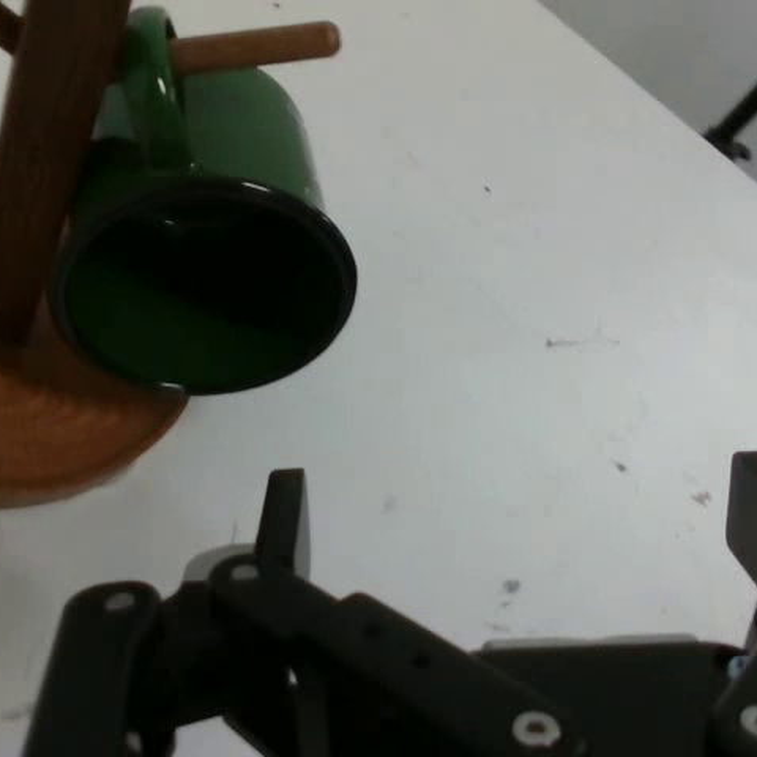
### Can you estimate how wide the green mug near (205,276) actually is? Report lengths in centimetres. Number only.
7.9

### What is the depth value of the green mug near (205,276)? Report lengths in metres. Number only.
0.338

